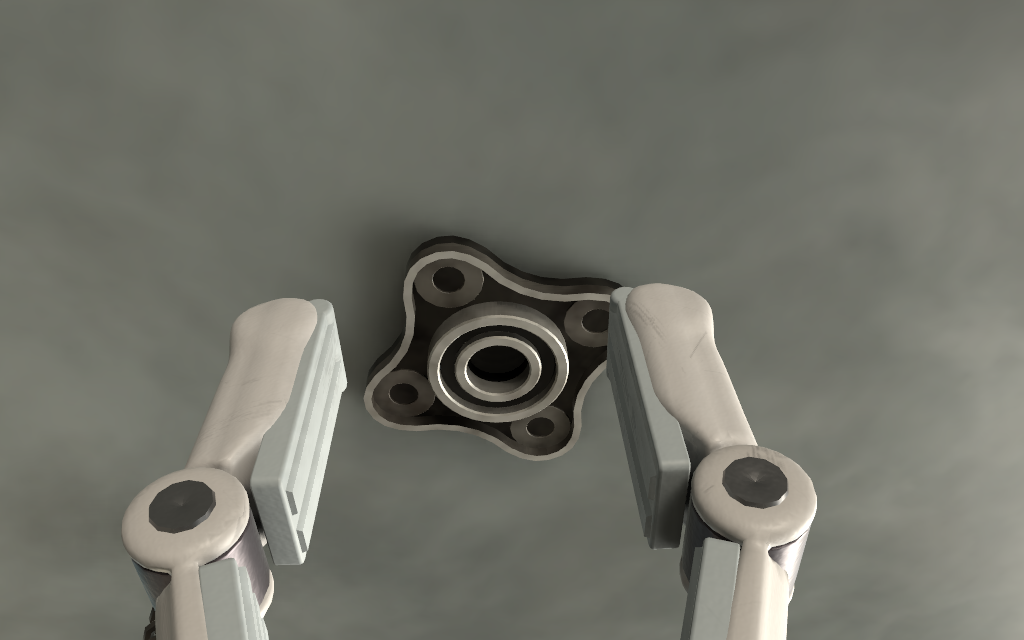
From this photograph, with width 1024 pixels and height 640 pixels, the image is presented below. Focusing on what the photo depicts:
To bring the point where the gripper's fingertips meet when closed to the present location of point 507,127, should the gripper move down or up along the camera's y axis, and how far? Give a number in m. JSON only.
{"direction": "up", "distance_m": 0.047}

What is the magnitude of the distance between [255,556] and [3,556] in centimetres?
20.3

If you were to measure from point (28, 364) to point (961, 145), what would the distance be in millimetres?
216

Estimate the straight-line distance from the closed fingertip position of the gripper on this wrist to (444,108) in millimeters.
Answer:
75

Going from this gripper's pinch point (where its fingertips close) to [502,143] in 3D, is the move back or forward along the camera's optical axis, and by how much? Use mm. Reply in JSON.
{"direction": "forward", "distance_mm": 61}

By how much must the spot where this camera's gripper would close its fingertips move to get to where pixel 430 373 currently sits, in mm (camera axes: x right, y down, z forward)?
(-14, 5, 87)

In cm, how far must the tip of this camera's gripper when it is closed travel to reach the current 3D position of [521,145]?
7.6

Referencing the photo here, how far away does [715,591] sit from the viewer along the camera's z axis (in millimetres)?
84

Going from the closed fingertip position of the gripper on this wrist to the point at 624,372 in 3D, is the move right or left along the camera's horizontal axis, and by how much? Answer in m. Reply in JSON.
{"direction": "right", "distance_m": 0.019}

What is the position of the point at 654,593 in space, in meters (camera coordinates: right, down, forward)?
(0.044, 0.085, 0.276)

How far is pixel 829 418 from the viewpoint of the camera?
0.761 feet

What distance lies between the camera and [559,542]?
25.9 centimetres

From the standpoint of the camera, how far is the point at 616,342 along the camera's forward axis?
11.8cm

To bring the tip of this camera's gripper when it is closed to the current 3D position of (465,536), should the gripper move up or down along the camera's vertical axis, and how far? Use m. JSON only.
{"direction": "down", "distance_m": 0.055}

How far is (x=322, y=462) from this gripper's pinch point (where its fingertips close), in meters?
0.02

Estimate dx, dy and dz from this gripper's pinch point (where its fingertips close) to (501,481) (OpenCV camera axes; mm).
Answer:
(2, 36, 123)

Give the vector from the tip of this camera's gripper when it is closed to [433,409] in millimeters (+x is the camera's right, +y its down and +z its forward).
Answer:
(-15, 14, 101)

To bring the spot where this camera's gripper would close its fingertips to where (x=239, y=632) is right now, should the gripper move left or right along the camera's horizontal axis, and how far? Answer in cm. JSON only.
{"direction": "left", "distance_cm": 2.0}

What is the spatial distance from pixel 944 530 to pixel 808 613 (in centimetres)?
5.1

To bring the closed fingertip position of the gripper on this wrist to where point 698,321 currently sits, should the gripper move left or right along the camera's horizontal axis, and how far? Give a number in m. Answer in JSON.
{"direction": "right", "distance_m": 0.029}
